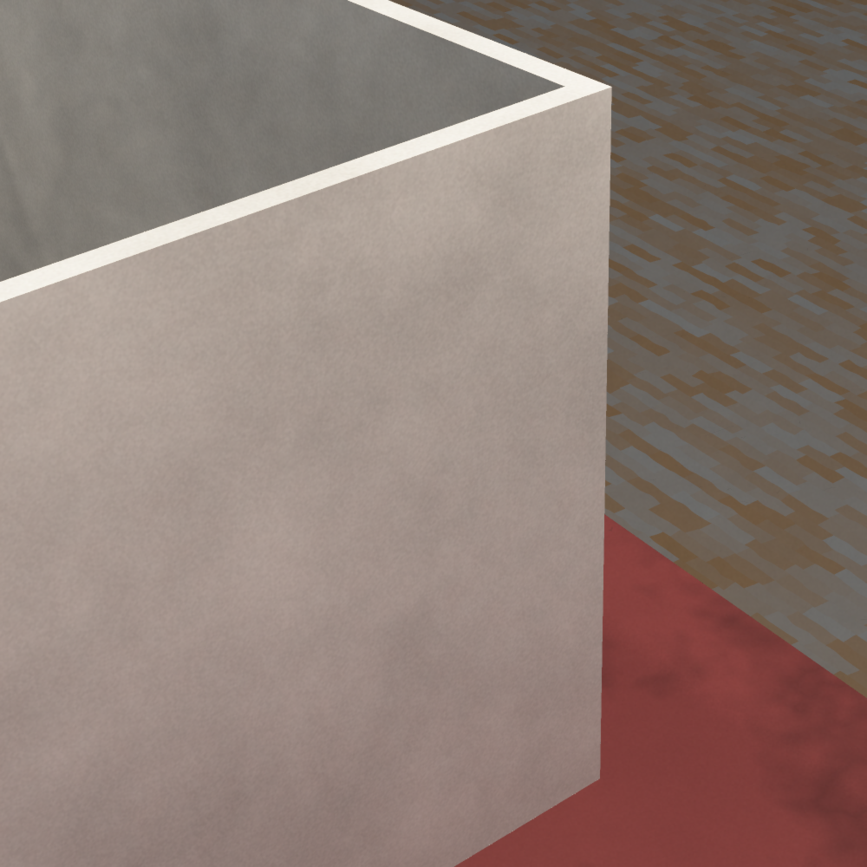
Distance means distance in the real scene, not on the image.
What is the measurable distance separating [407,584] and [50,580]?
8.3 cm

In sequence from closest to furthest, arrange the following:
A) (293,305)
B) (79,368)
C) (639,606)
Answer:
(79,368) → (293,305) → (639,606)

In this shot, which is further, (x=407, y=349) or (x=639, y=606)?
(x=639, y=606)

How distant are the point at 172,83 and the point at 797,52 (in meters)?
3.06

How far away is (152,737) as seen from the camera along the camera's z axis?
0.36 m

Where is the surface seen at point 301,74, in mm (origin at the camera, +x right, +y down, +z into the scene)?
(-30, -80, 439)

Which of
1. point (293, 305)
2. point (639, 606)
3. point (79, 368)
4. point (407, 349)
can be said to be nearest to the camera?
point (79, 368)

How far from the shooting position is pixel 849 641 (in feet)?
6.54

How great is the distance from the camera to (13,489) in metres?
0.32

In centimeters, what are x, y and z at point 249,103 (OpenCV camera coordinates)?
(-4.3, -7.7, 46.1)

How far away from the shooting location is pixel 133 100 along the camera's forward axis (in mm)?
506

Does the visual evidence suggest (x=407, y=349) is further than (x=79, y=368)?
Yes

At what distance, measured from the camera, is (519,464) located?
39.4 cm

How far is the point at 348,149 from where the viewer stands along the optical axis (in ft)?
1.43

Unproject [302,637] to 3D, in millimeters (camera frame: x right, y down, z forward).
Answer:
(-25, 39, 373)

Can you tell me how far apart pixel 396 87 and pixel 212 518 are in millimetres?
114

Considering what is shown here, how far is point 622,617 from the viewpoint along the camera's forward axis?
509 millimetres

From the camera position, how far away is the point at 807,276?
8.818ft

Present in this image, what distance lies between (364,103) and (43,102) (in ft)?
0.52

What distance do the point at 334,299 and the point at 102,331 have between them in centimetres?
4.7

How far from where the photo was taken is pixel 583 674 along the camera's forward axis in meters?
0.44

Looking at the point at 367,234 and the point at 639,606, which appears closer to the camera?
the point at 367,234
